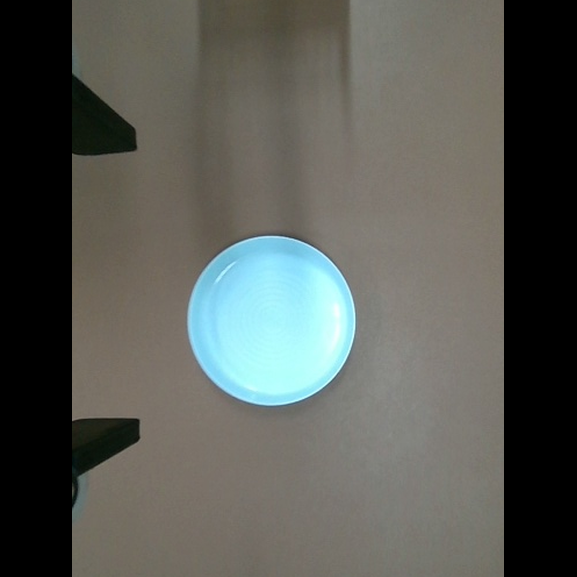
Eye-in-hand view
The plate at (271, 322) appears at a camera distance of 50 cm.
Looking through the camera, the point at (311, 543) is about 48 cm away.
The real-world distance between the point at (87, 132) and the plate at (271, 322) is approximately 37 cm.
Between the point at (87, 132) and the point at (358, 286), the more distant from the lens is the point at (358, 286).
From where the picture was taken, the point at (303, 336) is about 49 cm away.
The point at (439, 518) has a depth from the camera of 46 cm.
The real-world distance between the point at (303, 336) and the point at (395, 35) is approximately 34 cm.
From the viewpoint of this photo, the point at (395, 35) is 50 cm away.
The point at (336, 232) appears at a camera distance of 50 cm.
